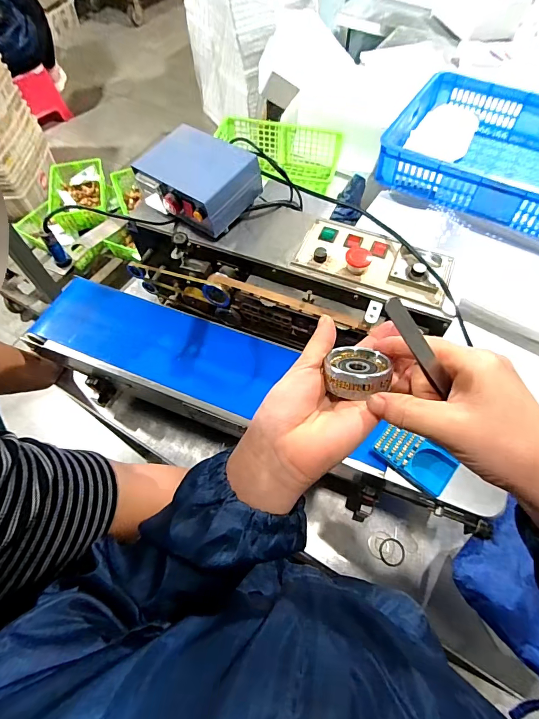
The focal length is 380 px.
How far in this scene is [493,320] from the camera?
80.2 centimetres

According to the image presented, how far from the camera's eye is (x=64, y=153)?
6.905 feet

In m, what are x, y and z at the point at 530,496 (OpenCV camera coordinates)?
(0.142, 0.075, 0.196)

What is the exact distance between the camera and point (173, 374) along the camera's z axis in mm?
588

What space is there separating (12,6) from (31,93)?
0.321 meters

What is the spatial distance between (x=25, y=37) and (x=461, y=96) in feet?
6.587

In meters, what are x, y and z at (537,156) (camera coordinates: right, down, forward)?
(0.693, -0.522, 0.970)

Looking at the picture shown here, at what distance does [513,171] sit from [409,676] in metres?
1.130

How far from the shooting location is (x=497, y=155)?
98.1 cm

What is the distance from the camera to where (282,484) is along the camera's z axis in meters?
0.229

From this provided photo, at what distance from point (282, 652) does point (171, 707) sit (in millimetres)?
60

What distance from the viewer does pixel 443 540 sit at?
1.978 ft

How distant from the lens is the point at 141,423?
0.734m

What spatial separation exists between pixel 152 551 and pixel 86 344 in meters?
0.473

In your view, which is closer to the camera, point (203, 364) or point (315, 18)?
point (203, 364)

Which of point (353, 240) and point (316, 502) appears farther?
point (316, 502)

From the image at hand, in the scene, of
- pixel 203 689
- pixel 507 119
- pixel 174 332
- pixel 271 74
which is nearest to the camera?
pixel 203 689

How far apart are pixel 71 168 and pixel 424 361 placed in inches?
70.20

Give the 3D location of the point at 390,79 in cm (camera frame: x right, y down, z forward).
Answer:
(43.6, -100.7, 138.8)

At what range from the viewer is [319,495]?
659 millimetres

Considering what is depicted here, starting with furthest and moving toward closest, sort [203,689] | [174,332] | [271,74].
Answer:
[271,74]
[174,332]
[203,689]

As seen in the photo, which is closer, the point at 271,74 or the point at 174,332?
the point at 174,332

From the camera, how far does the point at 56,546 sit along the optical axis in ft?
0.916
